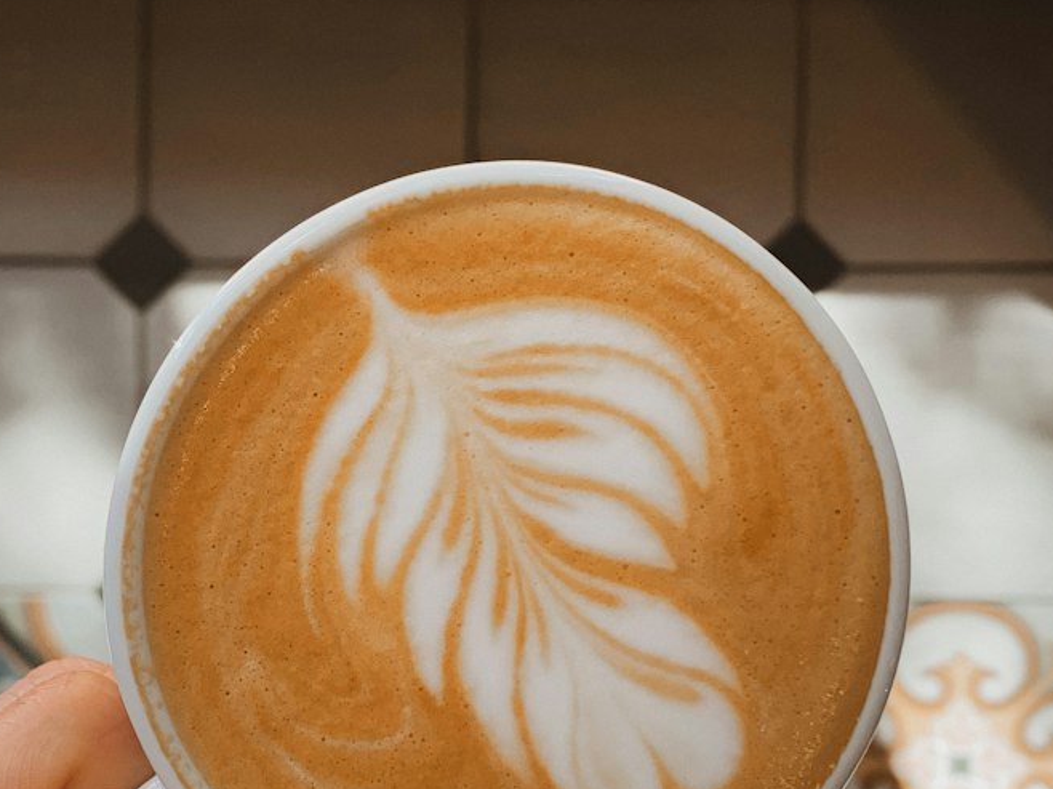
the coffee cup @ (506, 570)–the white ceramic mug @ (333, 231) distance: 2 in.
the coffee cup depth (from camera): 9 in.
